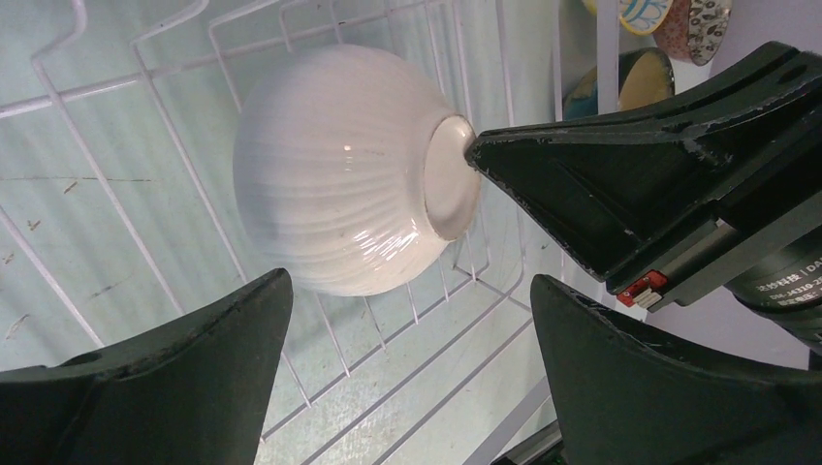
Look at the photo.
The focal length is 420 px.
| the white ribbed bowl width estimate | 3.8 inches |
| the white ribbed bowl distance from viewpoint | 5.9 inches |
